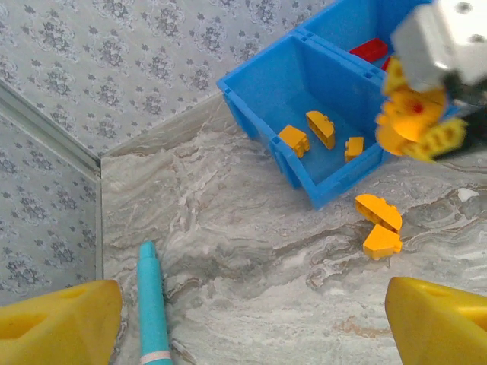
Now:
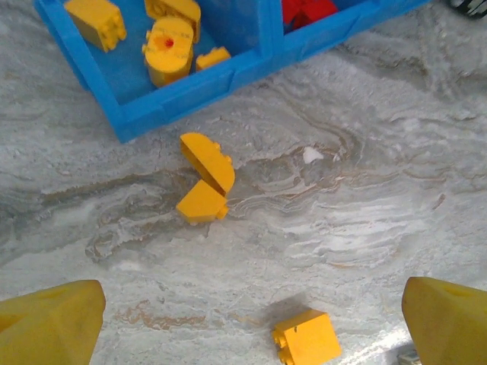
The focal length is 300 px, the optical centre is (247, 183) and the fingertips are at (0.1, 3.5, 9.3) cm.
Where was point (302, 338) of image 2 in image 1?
out of view
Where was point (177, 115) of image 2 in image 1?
[349, 186]
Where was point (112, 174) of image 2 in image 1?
[313, 231]
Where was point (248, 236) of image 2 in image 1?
[424, 264]
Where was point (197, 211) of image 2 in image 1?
[380, 245]
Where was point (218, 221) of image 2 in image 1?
[395, 255]
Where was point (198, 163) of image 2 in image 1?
[372, 213]
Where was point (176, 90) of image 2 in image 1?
[346, 170]
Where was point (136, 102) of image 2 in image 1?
[324, 182]
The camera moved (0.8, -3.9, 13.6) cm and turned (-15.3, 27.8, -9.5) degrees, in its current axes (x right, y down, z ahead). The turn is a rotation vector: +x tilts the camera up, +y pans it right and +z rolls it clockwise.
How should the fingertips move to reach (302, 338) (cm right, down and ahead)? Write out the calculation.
Match in image 1: out of view, so can't triangulate
Depth ≈ 22.6 cm
Right of the camera = (x − centre x) × depth / focal length = (302 − 247) × 22.6 / 300 = 4.1 cm
Down from the camera = (y − centre y) × depth / focal length = (338 − 183) × 22.6 / 300 = 11.7 cm
From the fingertips = (right, down, depth) − fingertips = (4.1, 11.7, 22.6) − (0.1, 3.5, 9.3) = (4.0, 8.2, 13.3) cm
Between the fingers? no
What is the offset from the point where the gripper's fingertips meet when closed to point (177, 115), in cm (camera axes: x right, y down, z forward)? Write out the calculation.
Match in image 1: (349, 186)
Lens distortion: small, but the shift is too small to rely on once the turn is undone
Depth ≈ 26.7 cm
Right of the camera = (x − centre x) × depth / focal length = (177 − 247) × 26.7 / 300 = -6.2 cm
Down from the camera = (y − centre y) × depth / focal length = (115 − 183) × 26.7 / 300 = -6.1 cm
From the fingertips = (right, down, depth) − fingertips = (-6.2, -6.1, 26.7) − (0.1, 3.5, 9.3) = (-6.3, -9.6, 17.4) cm
Between the fingers? no
